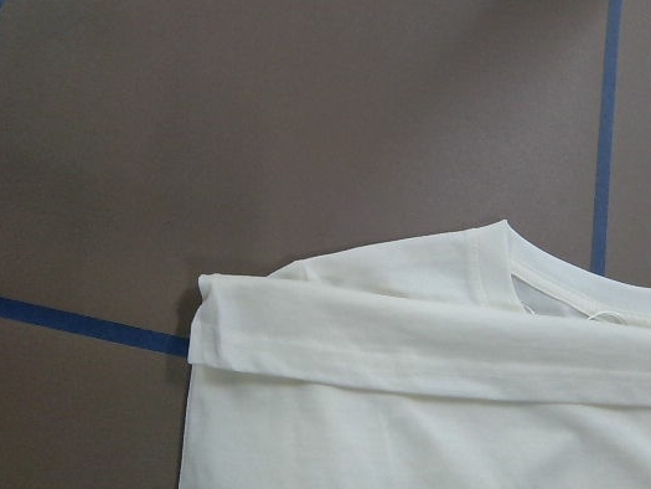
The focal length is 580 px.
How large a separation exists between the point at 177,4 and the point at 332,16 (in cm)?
9.8

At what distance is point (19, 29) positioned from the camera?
337mm

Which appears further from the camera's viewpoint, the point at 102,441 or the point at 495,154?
the point at 495,154

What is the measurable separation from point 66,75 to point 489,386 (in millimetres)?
303

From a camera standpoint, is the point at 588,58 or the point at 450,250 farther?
the point at 588,58

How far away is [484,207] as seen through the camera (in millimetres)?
358

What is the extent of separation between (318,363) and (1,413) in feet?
0.527

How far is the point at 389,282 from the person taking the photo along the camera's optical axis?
13.25 inches

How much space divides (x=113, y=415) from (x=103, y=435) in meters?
0.010

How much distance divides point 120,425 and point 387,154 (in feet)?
0.702

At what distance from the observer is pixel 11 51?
33.4 centimetres

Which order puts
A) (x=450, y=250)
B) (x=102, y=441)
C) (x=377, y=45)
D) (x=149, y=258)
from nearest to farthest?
(x=102, y=441), (x=149, y=258), (x=450, y=250), (x=377, y=45)

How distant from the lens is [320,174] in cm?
34.7

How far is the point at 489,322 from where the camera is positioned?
1.109ft

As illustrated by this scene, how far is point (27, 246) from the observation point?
0.310 m

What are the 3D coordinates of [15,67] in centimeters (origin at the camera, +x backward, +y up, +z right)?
(-33.2, 10.2, -17.9)

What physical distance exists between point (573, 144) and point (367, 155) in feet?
0.465

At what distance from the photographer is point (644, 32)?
1.357 ft

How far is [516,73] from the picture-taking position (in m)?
0.386

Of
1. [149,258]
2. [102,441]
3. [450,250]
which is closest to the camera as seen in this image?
[102,441]

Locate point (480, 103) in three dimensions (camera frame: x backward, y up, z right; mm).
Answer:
(-376, 92, 102)

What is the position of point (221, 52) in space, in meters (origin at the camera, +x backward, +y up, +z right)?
(-0.355, 0.118, -0.064)

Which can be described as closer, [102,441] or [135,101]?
[102,441]
